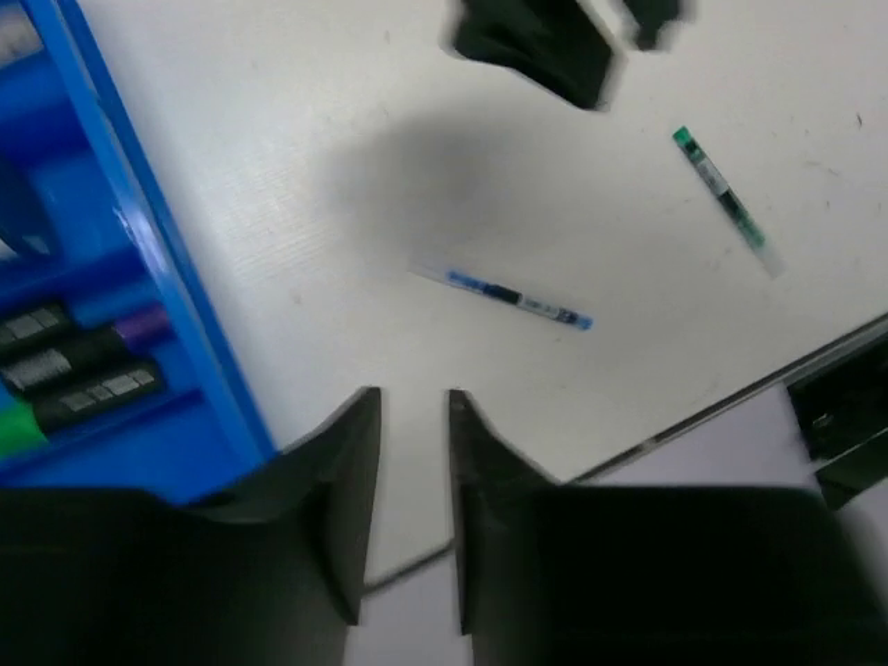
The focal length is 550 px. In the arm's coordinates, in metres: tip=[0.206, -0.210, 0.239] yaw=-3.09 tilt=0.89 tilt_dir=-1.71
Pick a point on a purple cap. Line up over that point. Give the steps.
Purple cap: at (140, 329)
Where the gripper would land: (352, 357)
Error right in the image ~ -0.128 m
Error up in the image ~ 0.019 m
Image right, in the arm's axes = (cos(yaw), sin(yaw)) = (cos(-3.09), sin(-3.09)) = (-0.999, -0.052)
Image up, in the arm's axes = (-sin(yaw), cos(yaw)) = (0.052, -0.999)
Move = error right * image right + error up * image up = -0.128 * (-0.999, -0.052) + 0.019 * (0.052, -0.999) = (0.129, -0.012) m
New position = tip + move = (0.206, -0.210) + (0.129, -0.012) = (0.335, -0.222) m
Length of the move = sqrt(0.129**2 + (-0.012)**2) = 0.130 m
Lined up before moving (within 0.02 m)? 0.130 >= 0.02, so no
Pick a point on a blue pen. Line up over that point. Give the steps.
Blue pen: at (451, 276)
Where the gripper would land: (352, 357)
Error right in the image ~ 0.068 m
Error up in the image ~ 0.056 m
Image right, in the arm's axes = (cos(yaw), sin(yaw)) = (cos(-3.09), sin(-3.09)) = (-0.999, -0.052)
Image up, in the arm's axes = (-sin(yaw), cos(yaw)) = (0.052, -0.999)
Move = error right * image right + error up * image up = 0.068 * (-0.999, -0.052) + 0.056 * (0.052, -0.999) = (-0.065, -0.059) m
New position = tip + move = (0.206, -0.210) + (-0.065, -0.059) = (0.141, -0.269) m
Length of the move = sqrt((-0.065)**2 + (-0.059)**2) = 0.088 m
Lined up before moving (within 0.02 m)? 0.088 >= 0.02, so no
